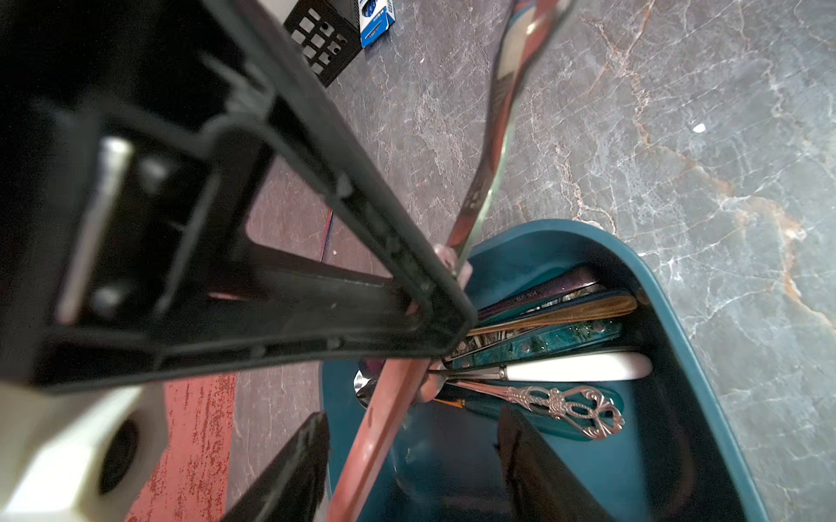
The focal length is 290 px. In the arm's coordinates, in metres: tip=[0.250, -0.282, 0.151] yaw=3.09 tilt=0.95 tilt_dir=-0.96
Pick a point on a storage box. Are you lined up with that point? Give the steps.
Storage box: at (534, 252)
Where the gripper would land if it went straight down: (415, 425)
Error right in the image ≈ 0.009 m
Error up in the image ≈ 0.073 m
Image right, in the arm's axes = (cos(yaw), sin(yaw)) = (cos(3.09), sin(3.09)) = (-0.999, 0.052)
Image up, in the arm's axes = (-sin(yaw), cos(yaw)) = (-0.052, -0.999)
Move = error right * image right + error up * image up = 0.009 * (-0.999, 0.052) + 0.073 * (-0.052, -0.999) = (-0.013, -0.072) m
Target = tip + move = (0.250, -0.282) + (-0.013, -0.072) = (0.237, -0.354) m
Length of the move = sqrt((-0.013)^2 + (-0.072)^2) = 0.073 m
Lined up (within 0.02 m)? 0.073 >= 0.02, so no
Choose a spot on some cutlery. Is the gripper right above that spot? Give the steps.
Cutlery: at (575, 366)
Where the gripper would land if it went straight down: (415, 425)
Error right in the image ≈ 0.022 m
Error up in the image ≈ 0.008 m
Image right, in the arm's axes = (cos(yaw), sin(yaw)) = (cos(3.09), sin(3.09)) = (-0.999, 0.052)
Image up, in the arm's axes = (-sin(yaw), cos(yaw)) = (-0.052, -0.999)
Move = error right * image right + error up * image up = 0.022 * (-0.999, 0.052) + 0.008 * (-0.052, -0.999) = (-0.022, -0.007) m
Target = tip + move = (0.250, -0.282) + (-0.022, -0.007) = (0.228, -0.289) m
Length of the move = sqrt((-0.022)^2 + (-0.007)^2) = 0.023 m
Lined up (within 0.02 m)? 0.023 >= 0.02, so no
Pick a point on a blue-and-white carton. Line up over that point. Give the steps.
Blue-and-white carton: at (378, 20)
Where the gripper would land if it went straight down: (415, 425)
Error right in the image ≈ -0.154 m
Error up in the image ≈ 0.381 m
Image right, in the arm's axes = (cos(yaw), sin(yaw)) = (cos(3.09), sin(3.09)) = (-0.999, 0.052)
Image up, in the arm's axes = (-sin(yaw), cos(yaw)) = (-0.052, -0.999)
Move = error right * image right + error up * image up = -0.154 * (-0.999, 0.052) + 0.381 * (-0.052, -0.999) = (0.134, -0.389) m
Target = tip + move = (0.250, -0.282) + (0.134, -0.389) = (0.384, -0.671) m
Length of the move = sqrt(0.134^2 + (-0.389)^2) = 0.411 m
Already lined up (within 0.02 m)? 0.411 >= 0.02, so no
